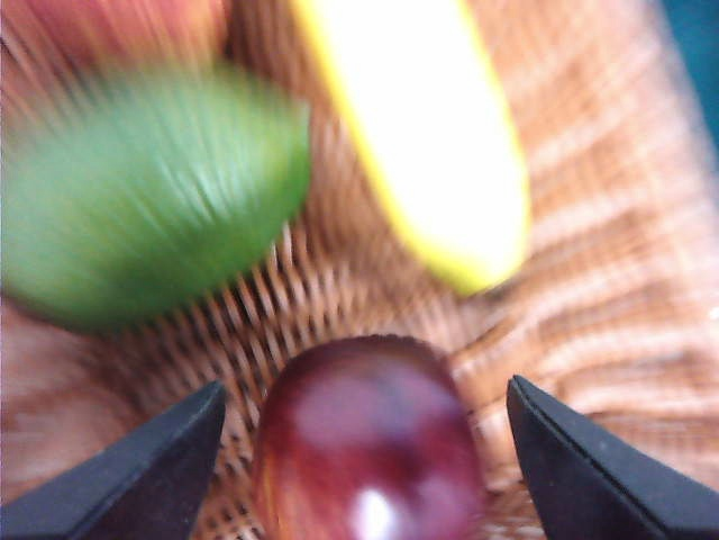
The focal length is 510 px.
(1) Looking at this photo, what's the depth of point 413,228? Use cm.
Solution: About 13.8 cm
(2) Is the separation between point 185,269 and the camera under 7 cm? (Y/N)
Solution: N
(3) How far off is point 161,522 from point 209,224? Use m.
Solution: About 0.067 m
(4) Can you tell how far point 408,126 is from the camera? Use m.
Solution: About 0.132 m
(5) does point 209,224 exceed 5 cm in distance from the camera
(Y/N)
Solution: Y
